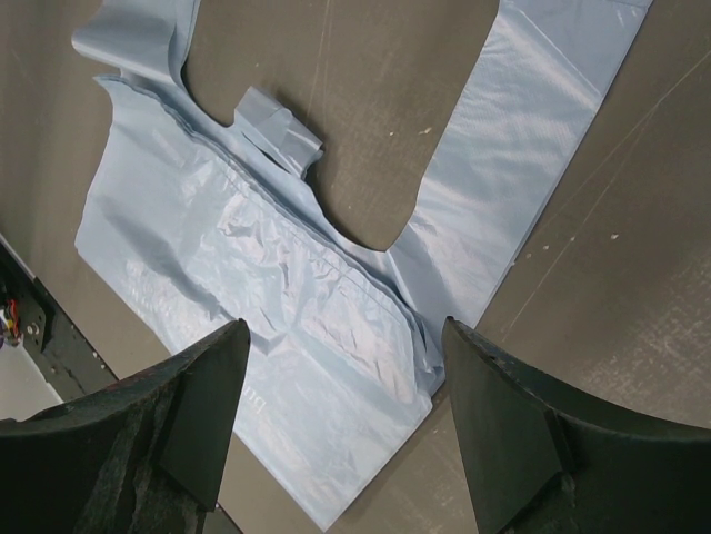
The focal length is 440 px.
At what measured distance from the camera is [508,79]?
19.1 cm

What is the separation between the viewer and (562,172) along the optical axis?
0.619ft

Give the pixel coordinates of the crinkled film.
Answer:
[279, 289]

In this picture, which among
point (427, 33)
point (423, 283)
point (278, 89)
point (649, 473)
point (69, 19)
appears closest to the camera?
point (649, 473)

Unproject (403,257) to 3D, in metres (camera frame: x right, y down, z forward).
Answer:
(0.026, -0.007, 0.238)

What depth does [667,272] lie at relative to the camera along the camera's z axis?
17.7cm

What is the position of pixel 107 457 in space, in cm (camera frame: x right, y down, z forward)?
(-3.6, 2.7, 6.3)

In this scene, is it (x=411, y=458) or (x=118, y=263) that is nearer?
(x=411, y=458)

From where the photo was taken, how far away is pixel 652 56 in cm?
16.4

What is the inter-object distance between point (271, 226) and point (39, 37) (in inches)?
11.72

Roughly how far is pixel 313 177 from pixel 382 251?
6.1 centimetres

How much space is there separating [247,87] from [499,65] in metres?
0.15

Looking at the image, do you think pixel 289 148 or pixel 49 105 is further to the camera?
pixel 49 105

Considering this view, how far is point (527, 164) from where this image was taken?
7.68 inches

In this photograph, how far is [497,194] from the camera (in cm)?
20.5

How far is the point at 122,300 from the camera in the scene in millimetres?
405

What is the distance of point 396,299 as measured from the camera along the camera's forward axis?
0.24 m

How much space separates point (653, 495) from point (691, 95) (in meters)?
0.17
